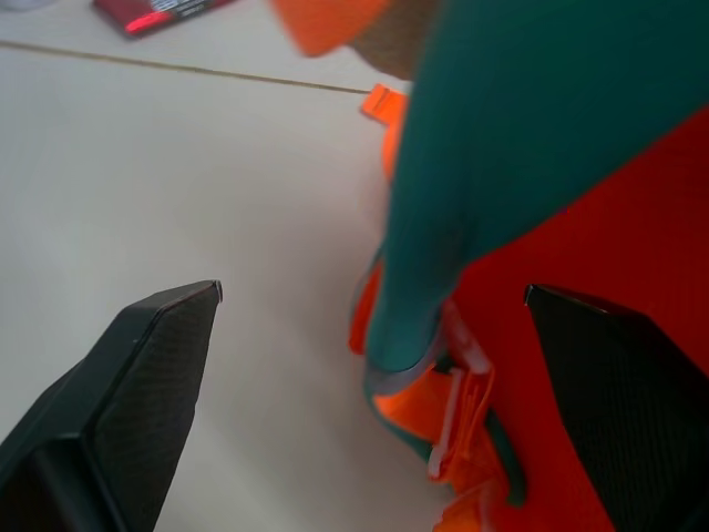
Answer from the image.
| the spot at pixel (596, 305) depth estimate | 0.082 m |
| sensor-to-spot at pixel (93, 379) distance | 0.060 m |
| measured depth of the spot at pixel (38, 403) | 0.060 m |
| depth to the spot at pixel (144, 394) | 0.064 m |
